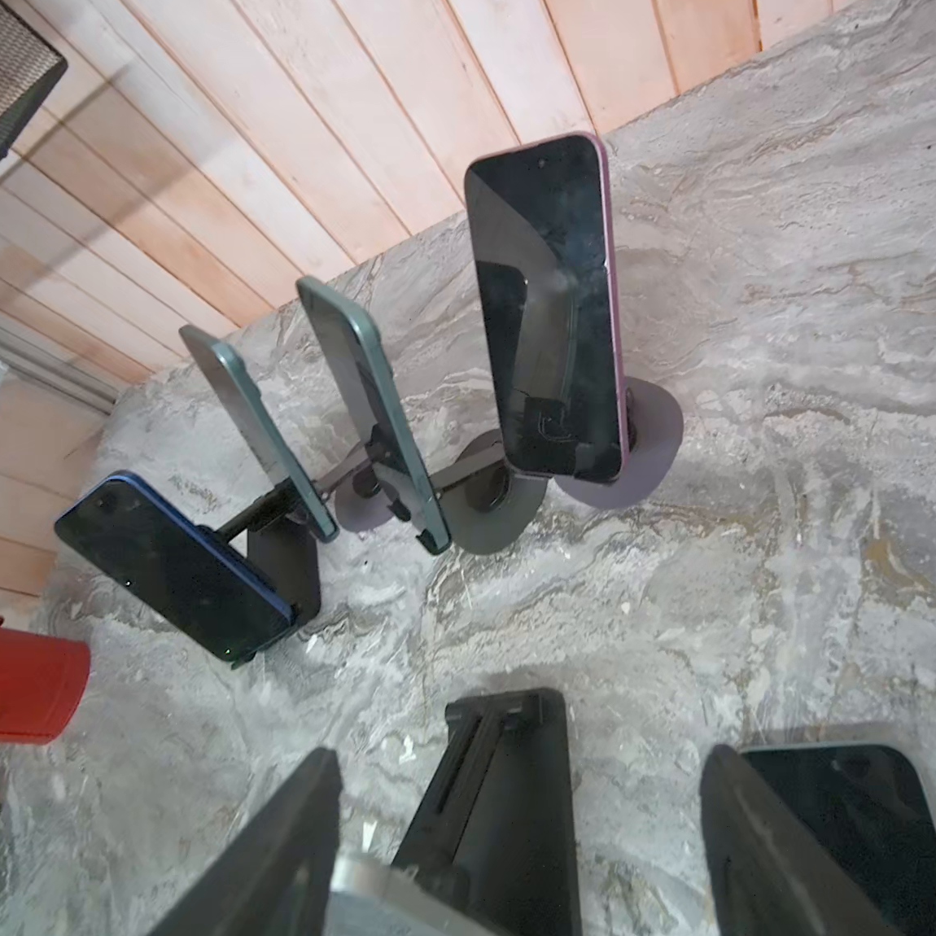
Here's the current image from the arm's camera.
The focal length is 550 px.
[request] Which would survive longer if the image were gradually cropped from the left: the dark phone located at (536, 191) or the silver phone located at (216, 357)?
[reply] The dark phone.
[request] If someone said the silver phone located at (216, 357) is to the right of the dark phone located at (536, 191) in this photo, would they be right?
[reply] No.
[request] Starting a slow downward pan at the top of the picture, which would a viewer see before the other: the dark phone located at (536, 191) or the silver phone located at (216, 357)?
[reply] The dark phone.
